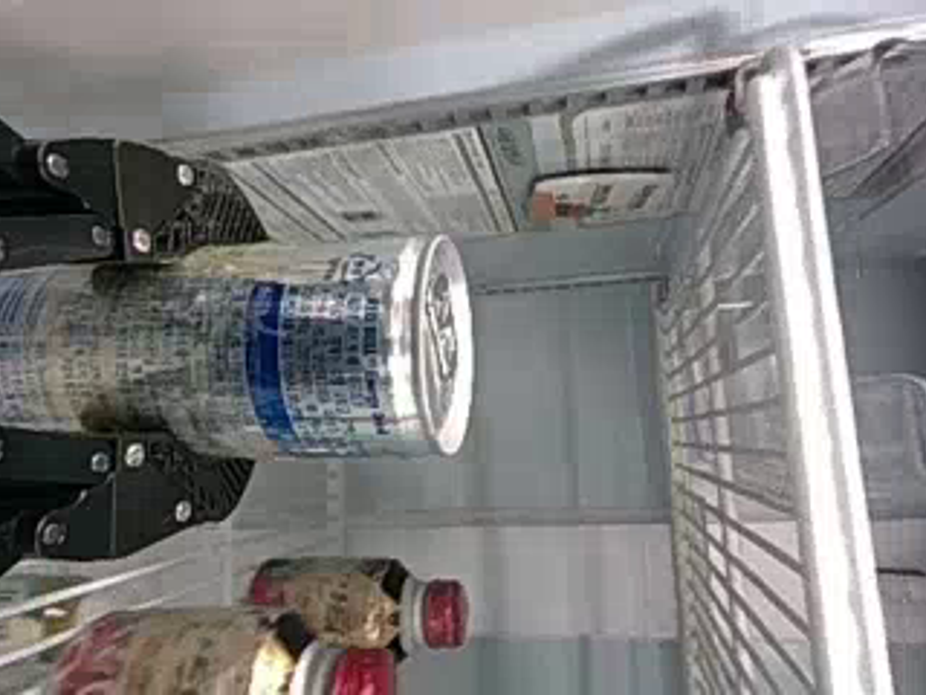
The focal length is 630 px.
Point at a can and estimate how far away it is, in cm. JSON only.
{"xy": [264, 348], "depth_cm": 13.7}
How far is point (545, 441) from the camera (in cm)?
52.2
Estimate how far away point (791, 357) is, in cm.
16.5
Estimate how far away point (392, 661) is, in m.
0.24
